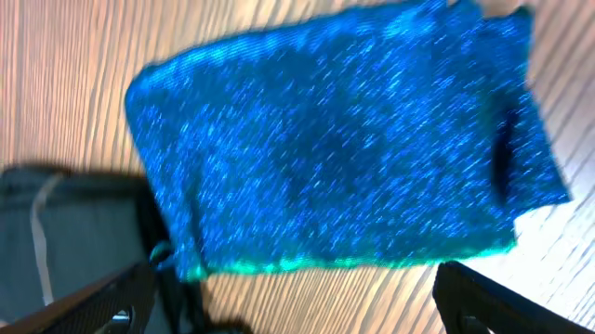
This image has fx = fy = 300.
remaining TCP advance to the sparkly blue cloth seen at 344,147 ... 11.3 centimeters
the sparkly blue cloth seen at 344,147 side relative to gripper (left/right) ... right
